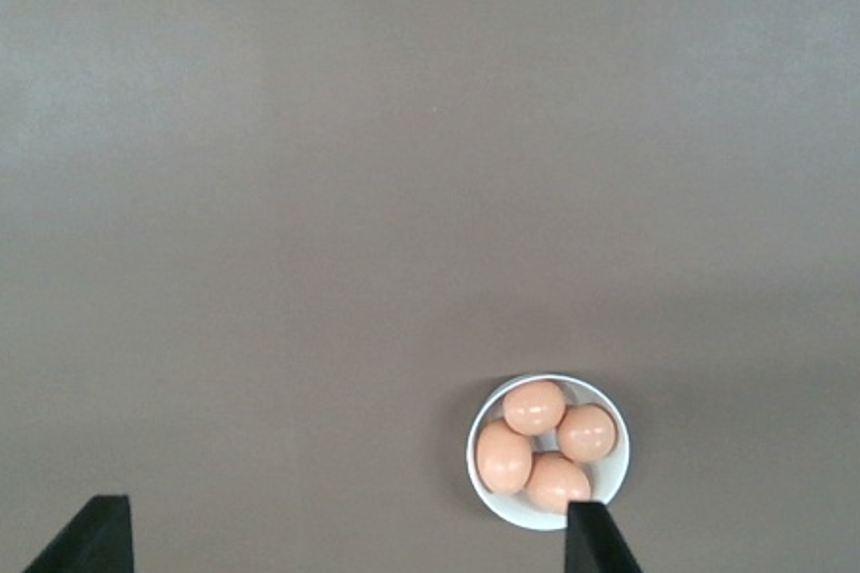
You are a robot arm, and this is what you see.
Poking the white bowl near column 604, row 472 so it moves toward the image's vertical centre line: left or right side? Right.
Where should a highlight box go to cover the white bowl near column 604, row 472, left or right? Right.
